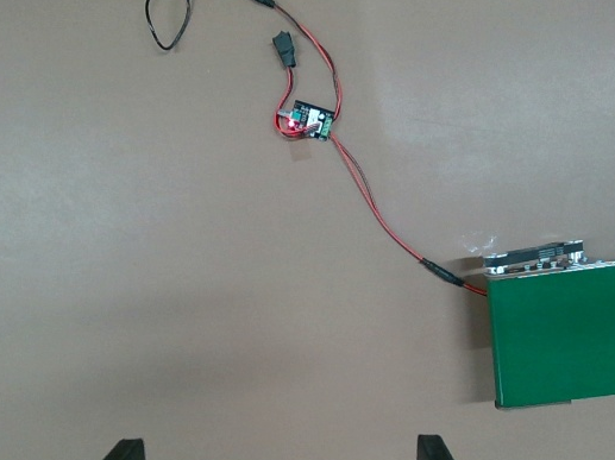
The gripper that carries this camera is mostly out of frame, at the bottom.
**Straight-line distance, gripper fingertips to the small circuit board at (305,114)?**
~17.7 in.

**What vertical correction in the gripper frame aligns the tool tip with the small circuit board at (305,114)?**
Up 8.5 in.

